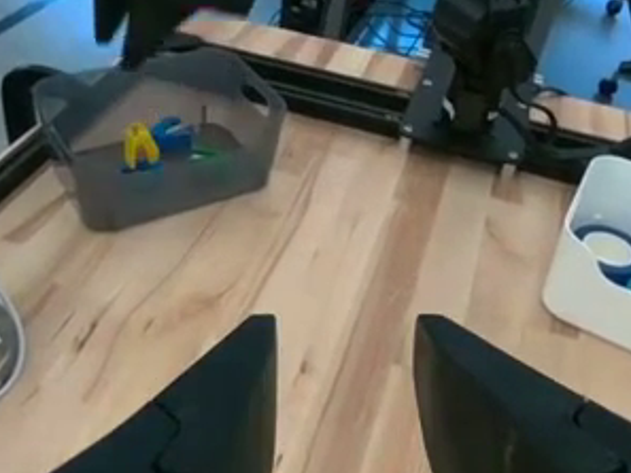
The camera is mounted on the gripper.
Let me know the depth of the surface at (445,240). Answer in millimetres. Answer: 613mm.
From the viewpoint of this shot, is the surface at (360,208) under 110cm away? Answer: Yes.
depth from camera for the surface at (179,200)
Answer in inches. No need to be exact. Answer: 23in.
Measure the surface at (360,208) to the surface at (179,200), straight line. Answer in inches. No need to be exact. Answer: 6in.
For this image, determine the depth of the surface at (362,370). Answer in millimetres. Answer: 496mm.
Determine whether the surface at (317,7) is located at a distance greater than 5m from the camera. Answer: No.
